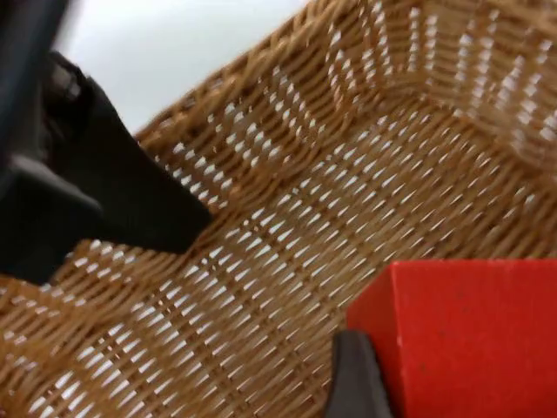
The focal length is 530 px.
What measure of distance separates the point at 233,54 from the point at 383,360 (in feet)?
1.091

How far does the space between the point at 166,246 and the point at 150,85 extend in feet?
0.728

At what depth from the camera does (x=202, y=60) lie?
0.393 meters

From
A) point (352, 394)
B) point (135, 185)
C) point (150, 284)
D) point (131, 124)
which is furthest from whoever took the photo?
point (131, 124)

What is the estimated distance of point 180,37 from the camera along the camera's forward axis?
40.2cm

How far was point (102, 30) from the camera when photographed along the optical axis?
409 millimetres

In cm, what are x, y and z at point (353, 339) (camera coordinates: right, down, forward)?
(1.6, 2.3, 10.8)

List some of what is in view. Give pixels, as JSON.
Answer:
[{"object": "basket floor", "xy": [287, 243]}, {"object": "red block", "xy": [473, 340]}]

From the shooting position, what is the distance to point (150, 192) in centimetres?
18.9

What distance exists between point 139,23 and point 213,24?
5.8 centimetres

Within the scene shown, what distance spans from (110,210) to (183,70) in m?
0.235

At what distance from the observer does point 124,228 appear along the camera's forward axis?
0.190 m

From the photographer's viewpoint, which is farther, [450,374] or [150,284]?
[150,284]

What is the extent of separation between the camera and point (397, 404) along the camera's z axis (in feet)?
0.296

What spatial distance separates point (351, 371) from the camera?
94 millimetres

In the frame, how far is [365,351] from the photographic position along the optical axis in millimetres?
102

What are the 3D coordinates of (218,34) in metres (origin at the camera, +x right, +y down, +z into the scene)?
(-0.044, -0.142, 0.399)

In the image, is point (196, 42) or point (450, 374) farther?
point (196, 42)
